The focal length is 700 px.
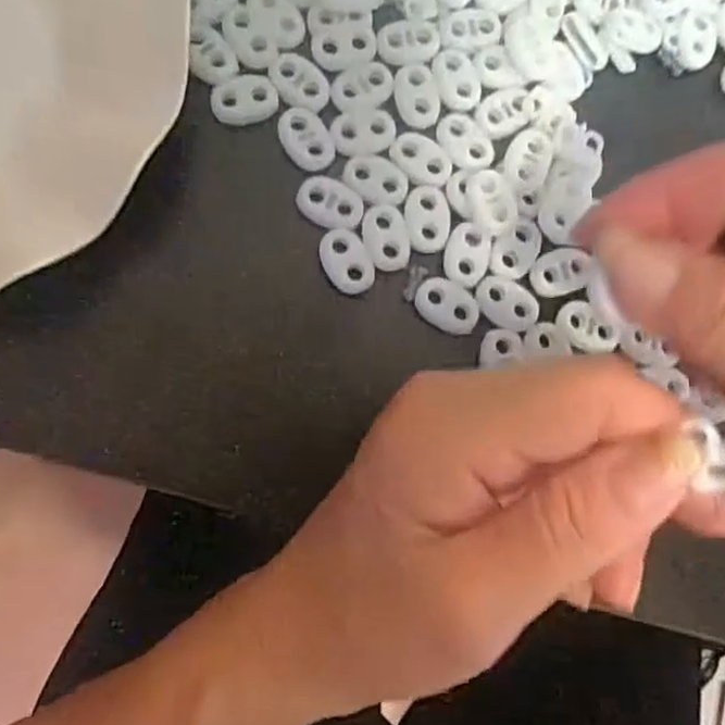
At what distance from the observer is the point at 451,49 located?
0.249 meters

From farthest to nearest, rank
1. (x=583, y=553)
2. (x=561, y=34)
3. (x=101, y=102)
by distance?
(x=561, y=34)
(x=101, y=102)
(x=583, y=553)

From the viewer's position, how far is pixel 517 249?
0.241 meters

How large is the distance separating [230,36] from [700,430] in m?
0.192

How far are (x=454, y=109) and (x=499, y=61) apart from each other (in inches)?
0.95

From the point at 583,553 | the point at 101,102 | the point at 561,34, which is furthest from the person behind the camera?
the point at 561,34

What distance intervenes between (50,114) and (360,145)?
101 mm

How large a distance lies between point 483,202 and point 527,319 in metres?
0.042

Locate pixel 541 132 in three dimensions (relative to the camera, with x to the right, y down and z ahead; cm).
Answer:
(6.2, -7.9, 24.2)

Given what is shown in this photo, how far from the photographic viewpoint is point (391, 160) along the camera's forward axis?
0.240 m

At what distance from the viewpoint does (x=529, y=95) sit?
248 millimetres

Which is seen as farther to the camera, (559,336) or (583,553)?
(559,336)

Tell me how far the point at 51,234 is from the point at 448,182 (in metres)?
0.129

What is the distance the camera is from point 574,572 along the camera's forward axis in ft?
0.502

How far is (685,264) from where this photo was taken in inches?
6.50

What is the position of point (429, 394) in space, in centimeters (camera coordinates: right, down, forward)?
(1.6, 0.7, 16.5)

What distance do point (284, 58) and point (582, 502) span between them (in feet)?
0.576

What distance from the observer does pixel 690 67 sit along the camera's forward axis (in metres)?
0.261

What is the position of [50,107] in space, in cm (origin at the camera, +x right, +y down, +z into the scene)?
(-10.1, -8.3, 22.8)

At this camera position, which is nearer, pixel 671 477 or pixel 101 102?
pixel 671 477

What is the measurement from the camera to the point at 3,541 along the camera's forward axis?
0.913m

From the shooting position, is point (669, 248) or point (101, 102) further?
point (101, 102)

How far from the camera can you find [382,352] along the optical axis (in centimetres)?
23.8
